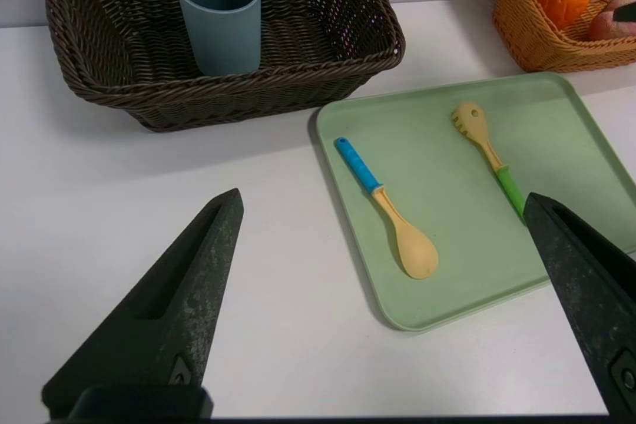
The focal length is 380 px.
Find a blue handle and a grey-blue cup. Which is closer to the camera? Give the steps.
Blue handle: pixel (346, 149), depth ≈ 42.0 cm
Grey-blue cup: pixel (223, 21), depth ≈ 32.5 cm
Comparison: 32.5 < 42.0
Closer: grey-blue cup
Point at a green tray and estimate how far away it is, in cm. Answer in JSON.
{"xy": [427, 164], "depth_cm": 44.5}
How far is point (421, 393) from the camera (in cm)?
34.3
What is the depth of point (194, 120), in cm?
38.9
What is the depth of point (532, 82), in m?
0.537
